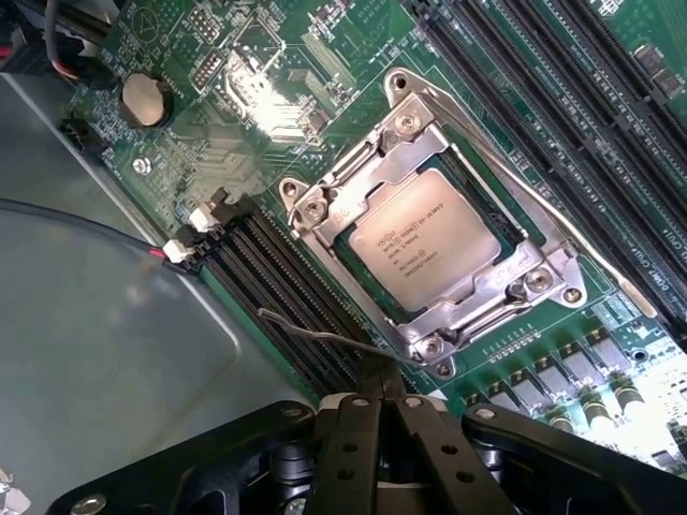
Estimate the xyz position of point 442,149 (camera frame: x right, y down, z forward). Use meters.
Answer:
(0.033, -0.037, 0.138)

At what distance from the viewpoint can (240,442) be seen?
0.302 feet

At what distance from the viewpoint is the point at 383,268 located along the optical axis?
0.16m

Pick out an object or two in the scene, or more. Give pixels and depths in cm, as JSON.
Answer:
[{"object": "cpu", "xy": [423, 238], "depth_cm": 14.9}]

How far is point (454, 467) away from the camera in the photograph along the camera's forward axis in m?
0.08

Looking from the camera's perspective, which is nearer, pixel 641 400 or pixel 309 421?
pixel 309 421

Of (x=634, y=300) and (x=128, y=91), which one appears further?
(x=128, y=91)

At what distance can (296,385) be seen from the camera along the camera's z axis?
19.7 cm

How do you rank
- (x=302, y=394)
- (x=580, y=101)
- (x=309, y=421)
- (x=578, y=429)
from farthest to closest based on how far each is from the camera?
(x=302, y=394)
(x=578, y=429)
(x=580, y=101)
(x=309, y=421)

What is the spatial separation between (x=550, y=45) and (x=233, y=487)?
146 mm

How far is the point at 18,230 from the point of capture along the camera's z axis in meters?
0.15

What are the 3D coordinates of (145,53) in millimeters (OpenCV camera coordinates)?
(-79, -84, 168)

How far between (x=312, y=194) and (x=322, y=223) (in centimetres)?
1.2

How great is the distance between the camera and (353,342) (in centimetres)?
17.9

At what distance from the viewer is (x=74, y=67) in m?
0.16

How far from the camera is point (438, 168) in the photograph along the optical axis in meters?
0.14

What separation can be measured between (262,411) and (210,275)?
96mm

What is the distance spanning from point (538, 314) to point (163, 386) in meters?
0.14
